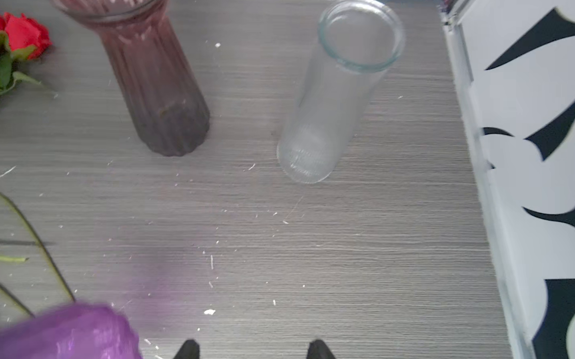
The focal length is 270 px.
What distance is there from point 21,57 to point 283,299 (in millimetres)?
498

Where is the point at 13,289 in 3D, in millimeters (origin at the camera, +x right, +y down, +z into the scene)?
(-342, 127, 295)

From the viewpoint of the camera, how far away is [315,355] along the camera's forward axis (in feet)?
0.27

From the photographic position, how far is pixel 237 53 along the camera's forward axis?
1.462 ft

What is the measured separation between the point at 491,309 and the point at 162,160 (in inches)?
18.62

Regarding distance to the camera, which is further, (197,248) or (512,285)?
(512,285)

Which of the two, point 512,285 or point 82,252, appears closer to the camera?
point 82,252

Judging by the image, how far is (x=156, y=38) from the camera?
22.7 centimetres

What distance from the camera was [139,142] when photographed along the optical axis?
1.232 ft

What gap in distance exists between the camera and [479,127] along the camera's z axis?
1.494 feet

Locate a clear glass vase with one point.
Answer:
(337, 93)

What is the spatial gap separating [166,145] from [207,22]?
23.8 centimetres

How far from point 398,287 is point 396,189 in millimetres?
124

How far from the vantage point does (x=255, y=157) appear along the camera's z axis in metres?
0.39

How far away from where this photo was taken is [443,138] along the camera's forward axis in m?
0.44

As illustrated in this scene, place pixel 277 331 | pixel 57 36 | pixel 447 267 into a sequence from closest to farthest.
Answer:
pixel 277 331
pixel 447 267
pixel 57 36

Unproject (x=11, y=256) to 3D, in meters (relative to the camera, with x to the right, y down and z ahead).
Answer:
(-0.356, 0.092, 0.307)

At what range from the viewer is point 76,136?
36.7 cm

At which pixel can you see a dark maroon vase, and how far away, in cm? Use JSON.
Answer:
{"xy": [146, 82], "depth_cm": 25.8}
